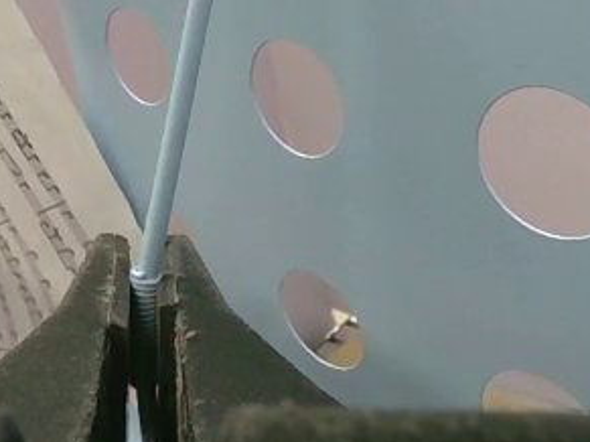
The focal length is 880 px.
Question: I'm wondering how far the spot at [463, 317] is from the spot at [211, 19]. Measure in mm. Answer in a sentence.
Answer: Taking depth into account, the spot at [211, 19] and the spot at [463, 317] are 61 millimetres apart.

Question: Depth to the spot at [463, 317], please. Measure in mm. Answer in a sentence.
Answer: From the lens, the spot at [463, 317] is about 135 millimetres away.

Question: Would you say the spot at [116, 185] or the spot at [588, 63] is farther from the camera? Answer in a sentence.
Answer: Given the spot at [116, 185] and the spot at [588, 63], the farther one from the lens is the spot at [116, 185].

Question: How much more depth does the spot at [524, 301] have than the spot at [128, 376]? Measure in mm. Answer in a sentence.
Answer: The depth of the spot at [524, 301] minus the depth of the spot at [128, 376] comes out to 36 millimetres.

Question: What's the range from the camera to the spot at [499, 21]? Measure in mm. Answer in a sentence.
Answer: Measured from the camera, the spot at [499, 21] is 109 millimetres away.

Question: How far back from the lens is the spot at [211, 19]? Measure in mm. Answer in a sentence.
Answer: The camera depth at the spot at [211, 19] is 145 millimetres.

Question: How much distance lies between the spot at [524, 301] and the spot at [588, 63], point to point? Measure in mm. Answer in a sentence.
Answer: The 3D distance between the spot at [524, 301] and the spot at [588, 63] comes to 36 millimetres.

